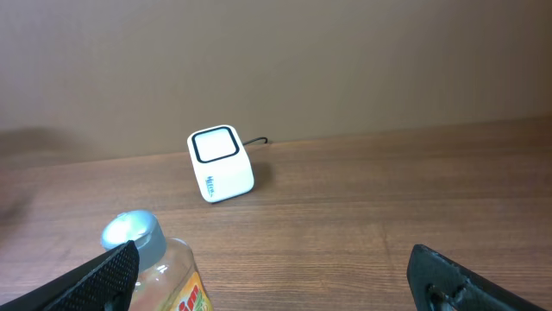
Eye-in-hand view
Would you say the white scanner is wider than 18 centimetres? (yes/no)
No.

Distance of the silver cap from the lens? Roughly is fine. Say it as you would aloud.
Sixteen centimetres.

